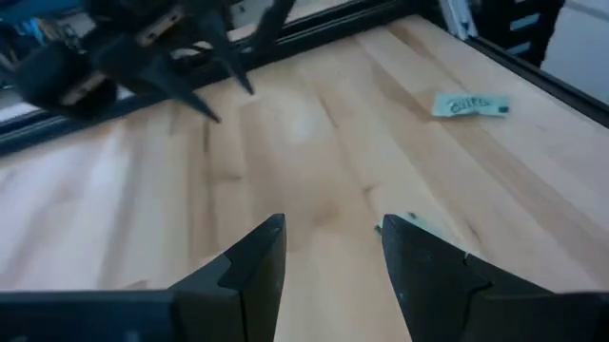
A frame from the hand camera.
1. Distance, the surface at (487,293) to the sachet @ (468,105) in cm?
~24.8 cm
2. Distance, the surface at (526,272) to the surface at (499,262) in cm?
~1.4 cm
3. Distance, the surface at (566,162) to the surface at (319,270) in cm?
~18.8 cm
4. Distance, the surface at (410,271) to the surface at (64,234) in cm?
~33.2 cm
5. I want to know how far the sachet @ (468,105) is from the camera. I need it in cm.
~26.6 cm
